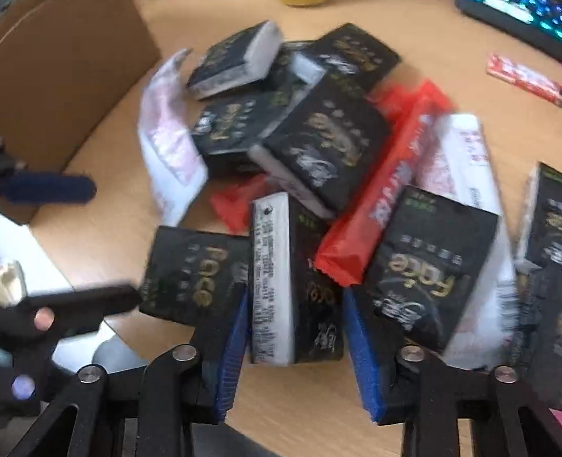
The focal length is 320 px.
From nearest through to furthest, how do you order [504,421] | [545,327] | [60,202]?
[504,421], [545,327], [60,202]

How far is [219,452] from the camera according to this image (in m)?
0.226

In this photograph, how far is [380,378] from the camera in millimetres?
71

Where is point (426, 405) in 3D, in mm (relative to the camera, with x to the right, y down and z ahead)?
(31, 40, 58)

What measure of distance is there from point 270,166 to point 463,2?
259 mm

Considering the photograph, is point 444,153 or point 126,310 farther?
point 444,153

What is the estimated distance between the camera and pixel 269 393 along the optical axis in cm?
13.8

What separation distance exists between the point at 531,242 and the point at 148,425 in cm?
16.6

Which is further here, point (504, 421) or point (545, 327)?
point (545, 327)

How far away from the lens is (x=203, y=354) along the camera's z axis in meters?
0.081

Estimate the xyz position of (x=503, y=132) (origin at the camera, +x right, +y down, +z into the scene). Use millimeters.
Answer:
(145, -61, 165)

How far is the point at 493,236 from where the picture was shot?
11.3 centimetres

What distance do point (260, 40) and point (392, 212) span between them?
0.133 metres

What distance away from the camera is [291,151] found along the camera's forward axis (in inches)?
4.94

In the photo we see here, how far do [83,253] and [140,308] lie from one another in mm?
80

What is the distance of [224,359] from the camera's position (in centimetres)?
8.1

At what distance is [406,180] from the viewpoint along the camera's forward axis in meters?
0.142

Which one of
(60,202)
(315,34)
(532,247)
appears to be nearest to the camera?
(532,247)

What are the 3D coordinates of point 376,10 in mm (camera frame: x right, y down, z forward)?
(85, -195, 230)

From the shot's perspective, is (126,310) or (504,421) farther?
(126,310)

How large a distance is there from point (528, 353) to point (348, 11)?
0.944ft

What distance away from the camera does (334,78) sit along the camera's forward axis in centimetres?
13.9

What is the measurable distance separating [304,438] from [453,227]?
0.116 metres
